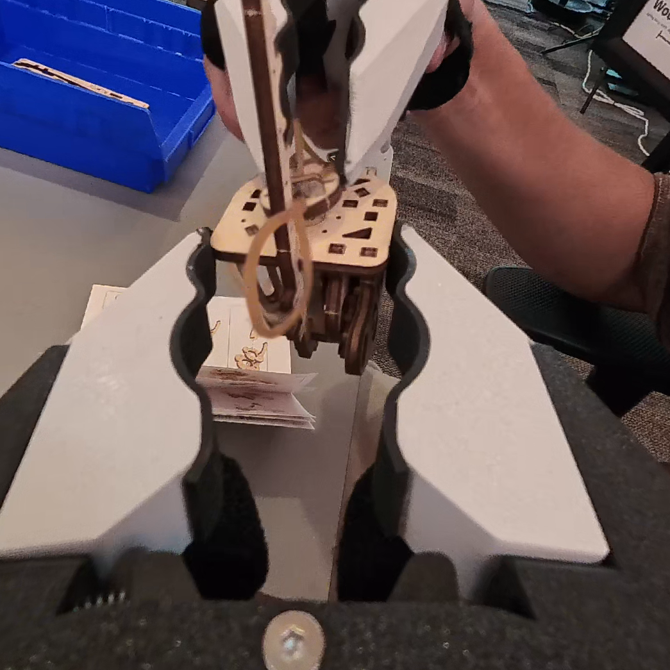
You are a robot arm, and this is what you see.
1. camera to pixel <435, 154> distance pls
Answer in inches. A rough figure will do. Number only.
74
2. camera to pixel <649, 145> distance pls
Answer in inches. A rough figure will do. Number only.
93
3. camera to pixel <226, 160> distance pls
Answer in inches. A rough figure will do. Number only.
22
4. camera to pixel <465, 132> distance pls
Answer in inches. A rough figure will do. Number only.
13
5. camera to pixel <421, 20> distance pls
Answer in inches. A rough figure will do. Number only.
5
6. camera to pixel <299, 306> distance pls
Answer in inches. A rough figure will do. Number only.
5
